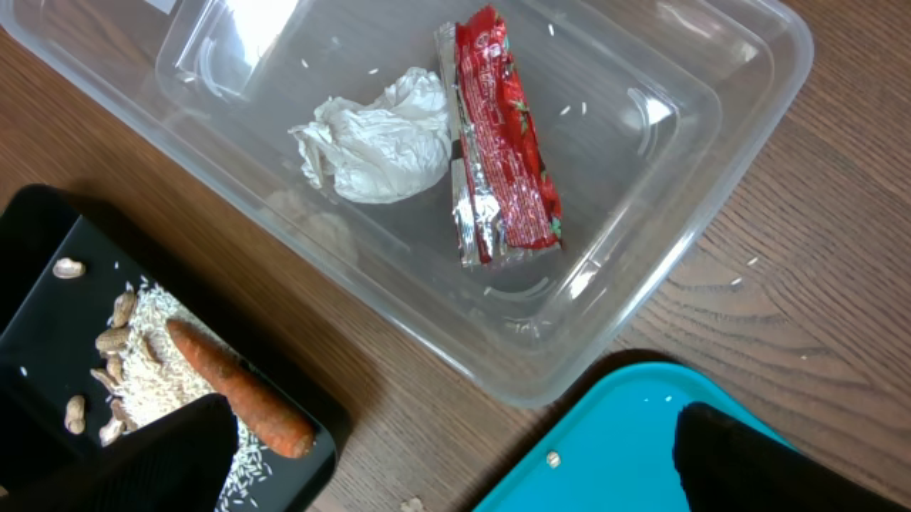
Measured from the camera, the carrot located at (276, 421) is 11.4 in away.
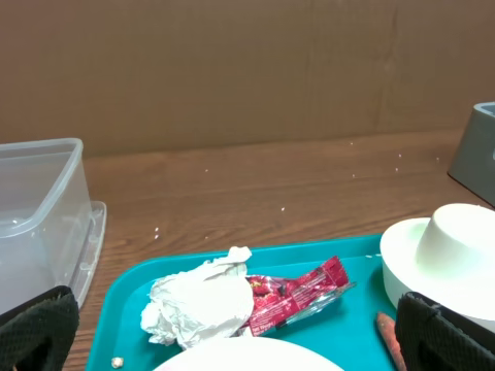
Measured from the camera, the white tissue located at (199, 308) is 9.9 in away.
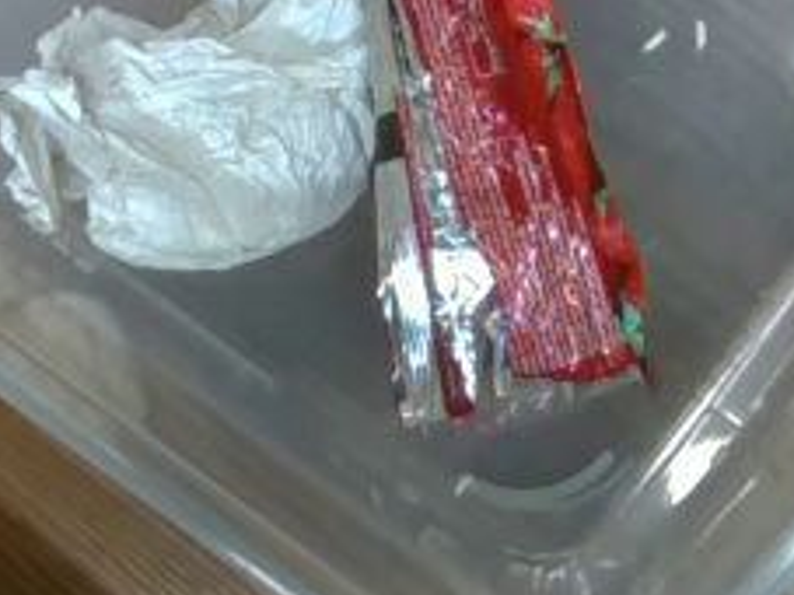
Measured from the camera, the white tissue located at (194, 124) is 9.8 in away.
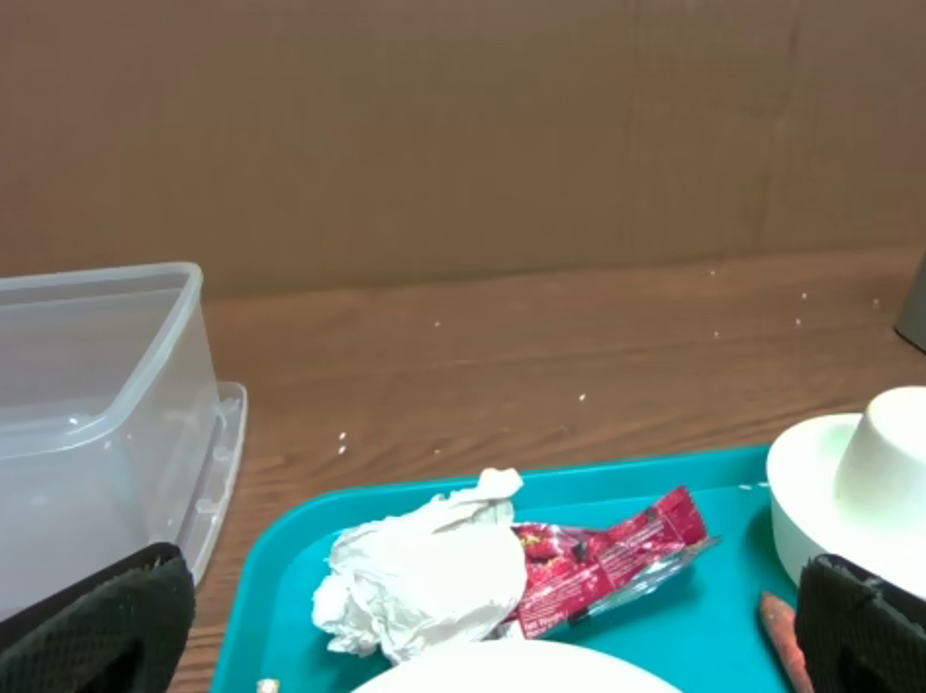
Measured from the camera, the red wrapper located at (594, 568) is 11.0 in away.
